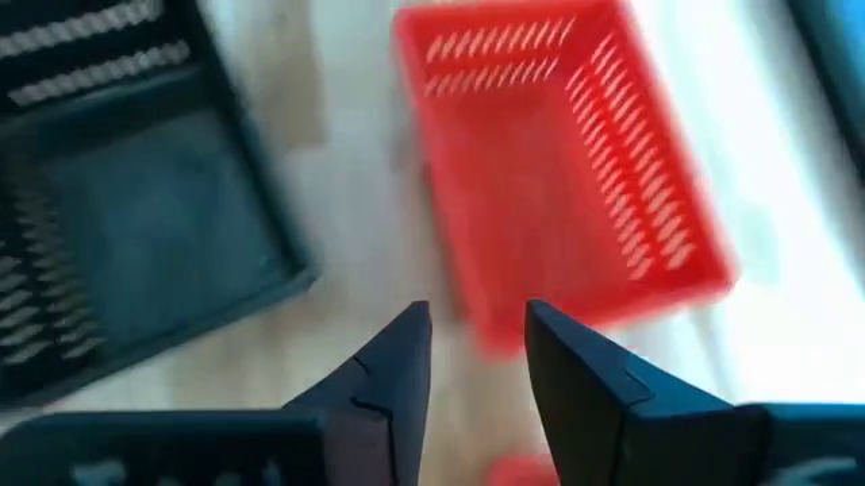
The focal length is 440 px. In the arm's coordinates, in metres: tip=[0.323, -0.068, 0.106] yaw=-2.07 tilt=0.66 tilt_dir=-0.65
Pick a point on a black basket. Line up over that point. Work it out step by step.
Black basket: at (123, 230)
Going straight down, the gripper lands at: (432, 346)
Gap right in the picture ≈ -0.151 m
Gap up in the picture ≈ 0.051 m
Picture right, in the arm's axes = (cos(yaw), sin(yaw)) = (cos(-2.07), sin(-2.07)) = (-0.479, -0.878)
Picture up, in the arm's axes = (-sin(yaw), cos(yaw)) = (0.878, -0.479)
Move = gap right × picture right + gap up × picture up = -0.151 × (-0.479, -0.878) + 0.051 × (0.878, -0.479) = (0.117, 0.108) m
New position = tip + move = (0.323, -0.068) + (0.117, 0.108) = (0.440, 0.040) m
Distance to move = √(0.117² + 0.108²) = 0.159 m
Lined up before moving (within 0.02 m)? 0.159 ≥ 0.02, so no
